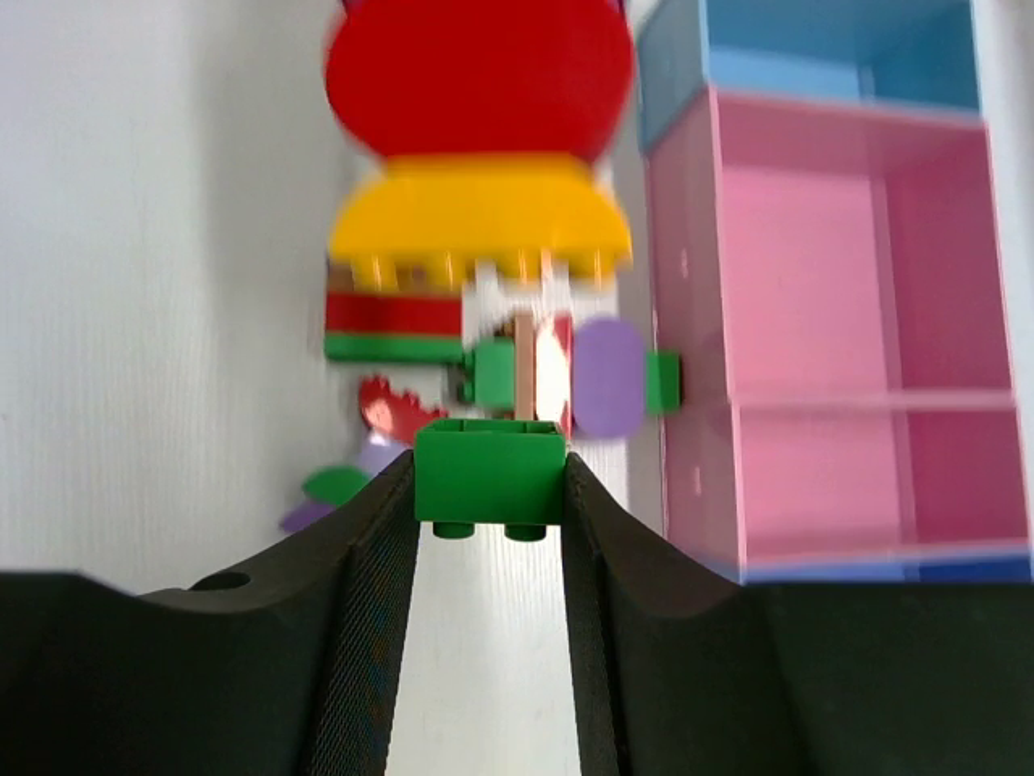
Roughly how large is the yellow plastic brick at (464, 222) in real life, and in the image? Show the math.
Actual span ≈ 6.0 cm
Opposite edges: (335, 227), (623, 216)
Span in the image = √((623 - 335)² + (227 - 216)²) = 288 px
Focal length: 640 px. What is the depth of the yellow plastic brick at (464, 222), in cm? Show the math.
Depth = focal length × actual span / span in the image = 640 × 6.0 / 288 = 13.3 cm
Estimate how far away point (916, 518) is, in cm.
37.6
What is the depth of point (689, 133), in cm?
31.6
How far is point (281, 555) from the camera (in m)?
0.09
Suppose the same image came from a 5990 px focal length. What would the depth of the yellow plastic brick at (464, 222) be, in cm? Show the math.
Depth = focal length × actual span / span in the image = 5990 × 6.0 / 288 = 124.8 cm
